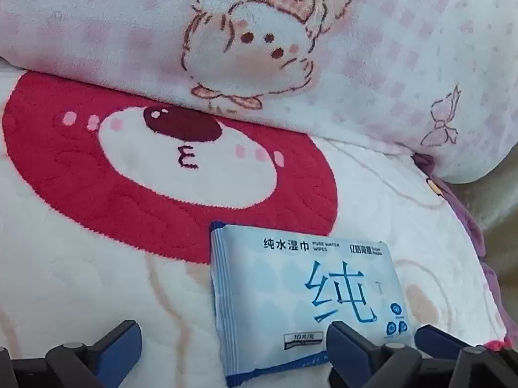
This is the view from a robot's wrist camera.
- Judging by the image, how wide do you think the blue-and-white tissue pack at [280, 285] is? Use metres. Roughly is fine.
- 0.07 metres
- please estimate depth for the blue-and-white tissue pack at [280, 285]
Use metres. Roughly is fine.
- 0.18 metres
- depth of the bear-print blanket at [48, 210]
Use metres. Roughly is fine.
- 0.16 metres
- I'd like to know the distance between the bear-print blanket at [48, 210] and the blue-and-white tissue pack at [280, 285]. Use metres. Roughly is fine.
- 0.12 metres
